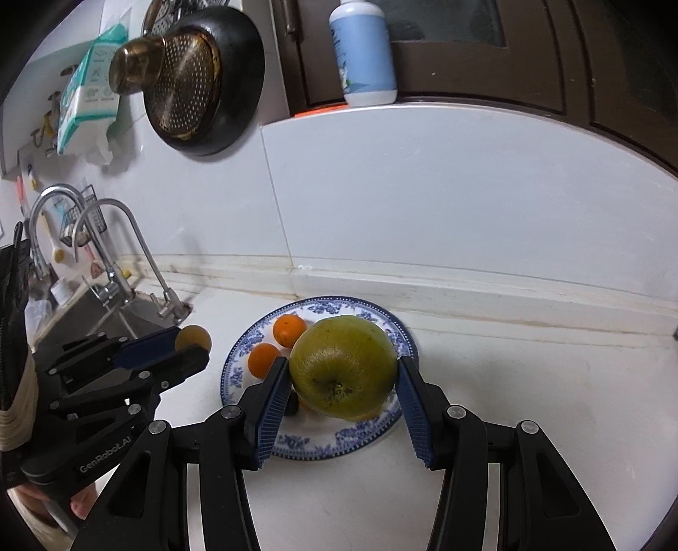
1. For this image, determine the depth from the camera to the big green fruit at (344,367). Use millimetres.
About 101 millimetres from the camera.
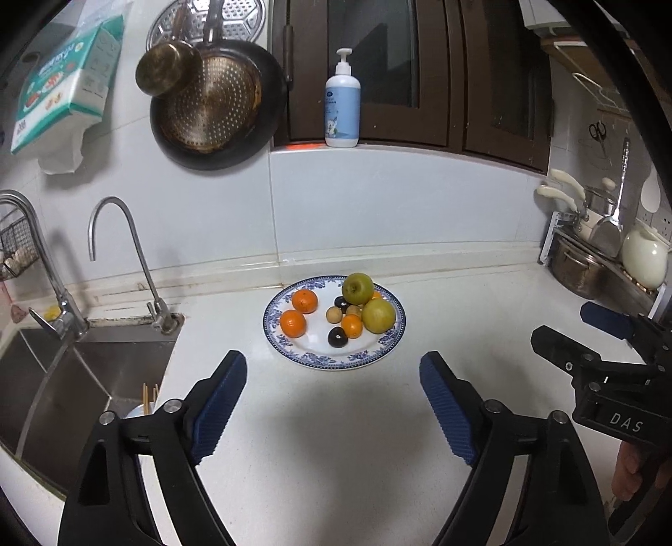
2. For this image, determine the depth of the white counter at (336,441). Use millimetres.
About 233 millimetres from the camera.
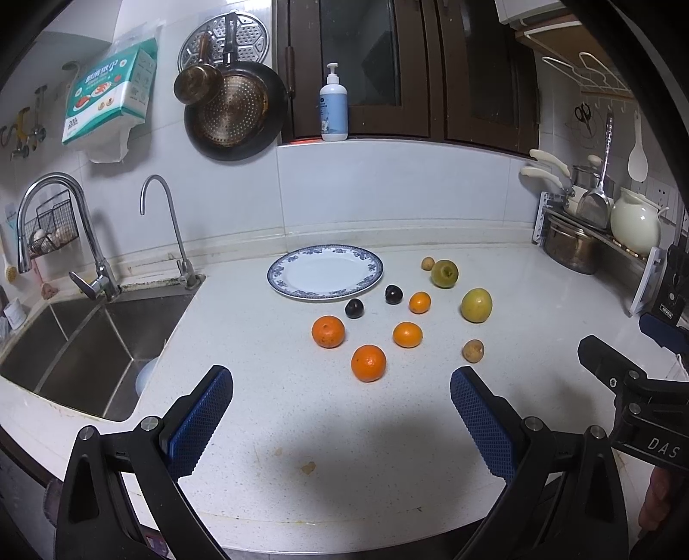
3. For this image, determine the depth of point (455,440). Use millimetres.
About 206 millimetres from the camera.
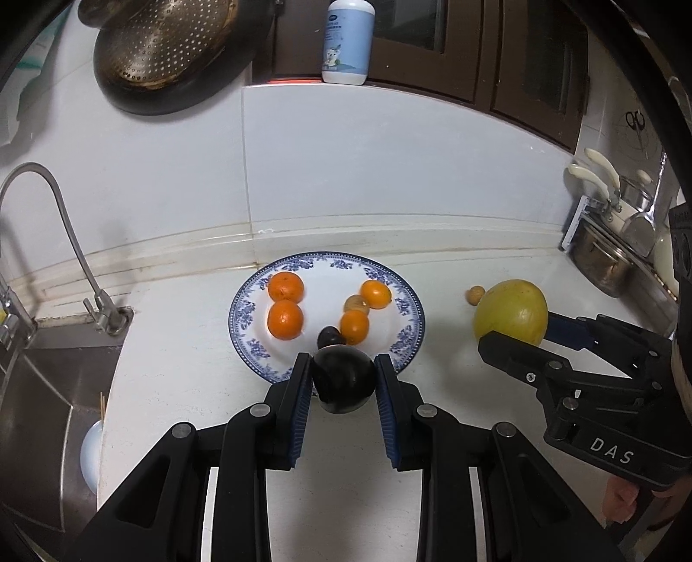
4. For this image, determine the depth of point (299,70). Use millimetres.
About 263 millimetres from the camera.
